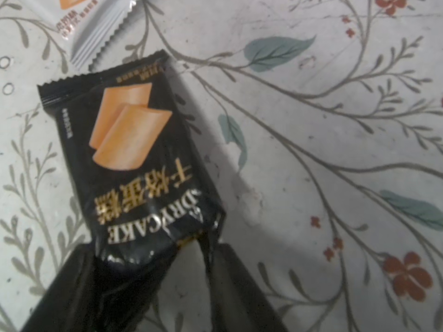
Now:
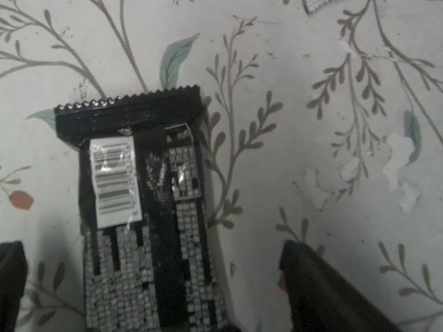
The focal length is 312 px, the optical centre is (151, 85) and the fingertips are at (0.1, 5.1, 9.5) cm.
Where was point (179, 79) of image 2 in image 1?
out of view
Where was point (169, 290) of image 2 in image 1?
out of view
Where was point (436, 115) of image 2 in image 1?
[250, 103]
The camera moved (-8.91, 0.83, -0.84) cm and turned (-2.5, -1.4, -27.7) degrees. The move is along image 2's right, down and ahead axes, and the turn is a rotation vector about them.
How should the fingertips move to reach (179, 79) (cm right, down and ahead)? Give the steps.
Same point in image 1: out of view, so can't triangulate
Depth ≈ 13.2 cm
Right of the camera = (x - centre x) · depth / focal length = (179 - 151) · 13.2 / 312 = 1.2 cm
Down from the camera = (y - centre y) · depth / focal length = (79 - 85) · 13.2 / 312 = -0.3 cm
From the fingertips = (right, down, depth) - fingertips = (1.2, -0.3, 13.2) - (0.1, 5.1, 9.5) = (1.1, -5.4, 3.7) cm
Would the fingertips close on that exact spot? no
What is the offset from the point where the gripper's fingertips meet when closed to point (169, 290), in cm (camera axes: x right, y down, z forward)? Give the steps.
Same point in image 1: out of view, so can't triangulate
Depth ≈ 10.3 cm
Right of the camera ≈ 0.6 cm
Down from the camera ≈ 6.3 cm
From the fingertips = (right, down, depth) - fingertips = (0.6, 6.3, 10.3) - (0.1, 5.1, 9.5) = (0.5, 1.2, 0.8) cm
Would the fingertips close on that exact spot? maybe
